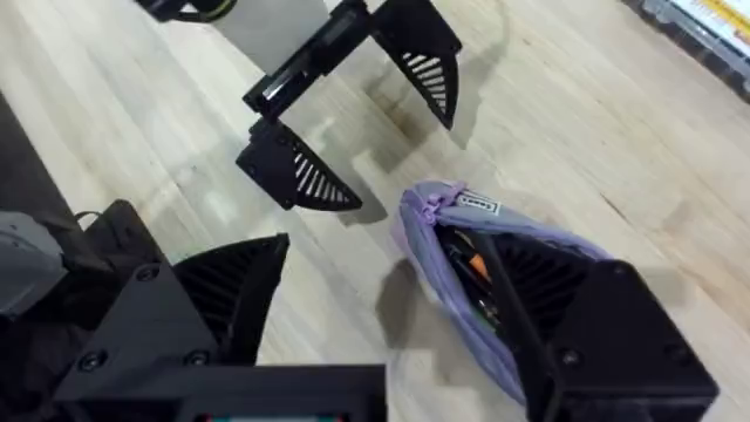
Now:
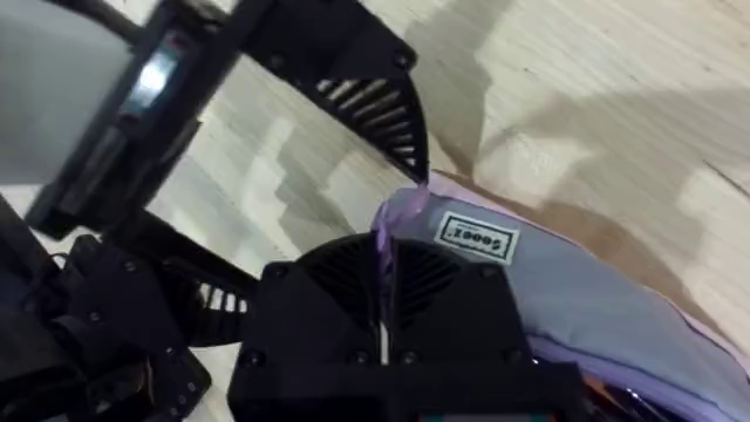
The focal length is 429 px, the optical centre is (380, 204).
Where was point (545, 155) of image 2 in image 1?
[509, 179]
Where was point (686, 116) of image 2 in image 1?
[591, 166]
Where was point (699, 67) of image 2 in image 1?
[598, 140]
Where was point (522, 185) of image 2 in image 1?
[493, 197]
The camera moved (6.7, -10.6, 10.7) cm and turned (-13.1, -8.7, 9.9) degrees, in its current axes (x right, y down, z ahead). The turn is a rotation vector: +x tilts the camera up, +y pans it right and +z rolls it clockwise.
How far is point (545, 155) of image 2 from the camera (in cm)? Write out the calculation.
Match in image 1: (509, 179)
Lens distortion: small
Without the rotation = (509, 179) rotated by (13.1, 8.7, -9.9) degrees = (576, 42)
Disparity in y = 42 - 155 = -113 px
Pixels from centre = 42 - 204 = -162 px
Depth = (focal length × move down - pixels from centre × move ahead) / disparity = (429 × (-10.6) - (-162) × 10.7) / (-113) = (-4547.4 - (-1733.4)) / (-113) = -2814 / (-113) = 24.9 cm
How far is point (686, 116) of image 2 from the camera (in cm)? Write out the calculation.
Match in image 1: (591, 166)
Lens distortion: small
Without the rotation = (591, 166) rotated by (13.1, 8.7, -9.9) degrees = (675, 6)
Disparity in y = 6 - 116 = -110 px
Pixels from centre = 6 - 204 = -198 px
Depth = (focal length × move down - pixels from centre × move ahead) / disparity = (429 × (-10.6) - (-198) × 10.7) / (-110) = (-4547.4 - (-2118.6)) / (-110) = -2428.8 / (-110) = 22.1 cm
